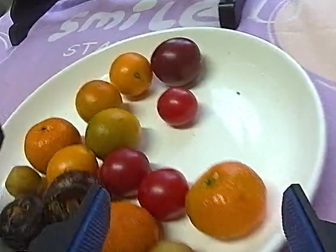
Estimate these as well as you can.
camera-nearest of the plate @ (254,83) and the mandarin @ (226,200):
The mandarin.
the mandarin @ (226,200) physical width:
1.7 in.
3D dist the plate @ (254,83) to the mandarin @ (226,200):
4.8 in.
